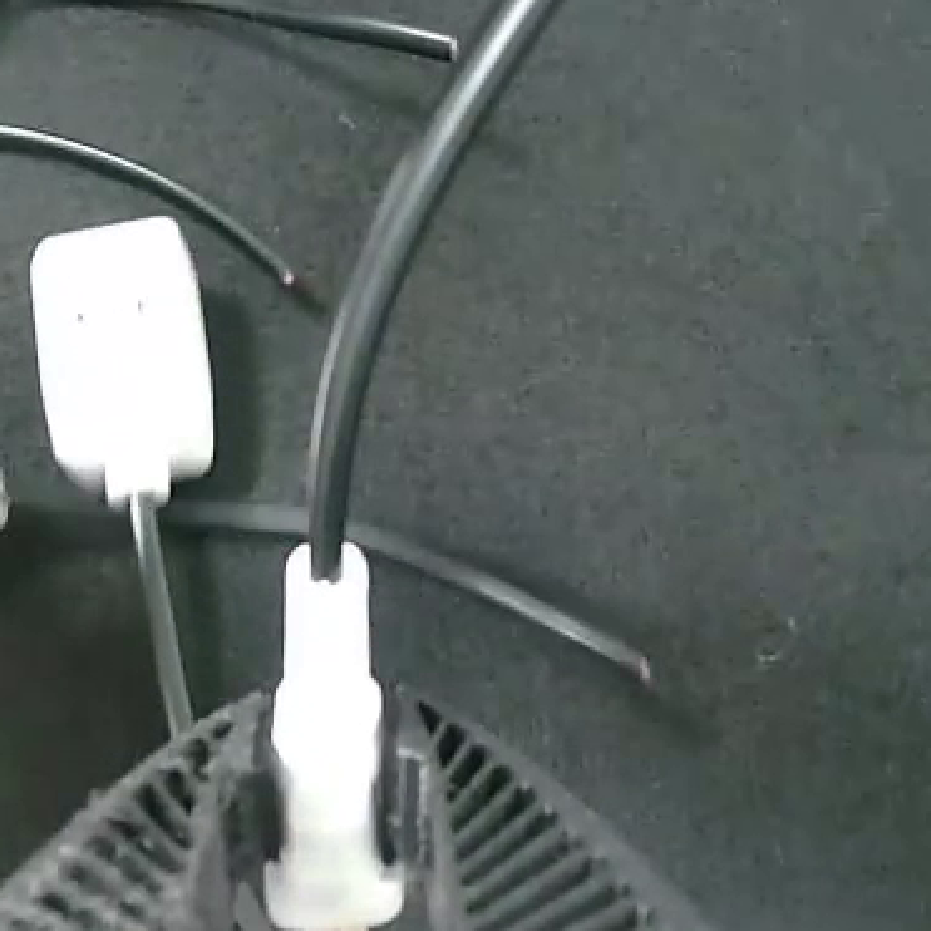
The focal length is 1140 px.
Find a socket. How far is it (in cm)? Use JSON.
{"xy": [124, 347], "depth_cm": 21.6}
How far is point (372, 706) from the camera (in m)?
0.126
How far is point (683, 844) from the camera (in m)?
0.190
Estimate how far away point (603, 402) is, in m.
0.217
